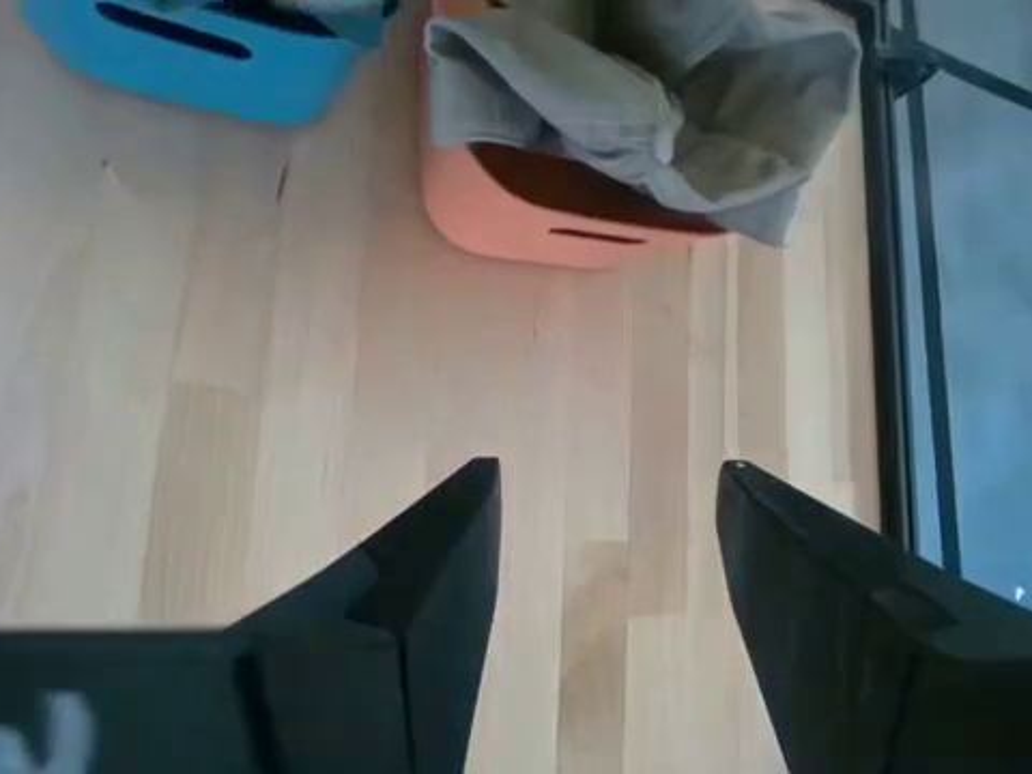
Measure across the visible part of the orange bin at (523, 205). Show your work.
Real size: about 16.2 cm
Edge pixels: (425, 188), (705, 238)
Size in pixels = sqrt((705 - 425)^2 + (238 - 188)^2) = 284 px
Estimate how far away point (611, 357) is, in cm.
48.7
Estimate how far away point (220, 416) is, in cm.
37.4
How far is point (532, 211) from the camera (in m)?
0.35
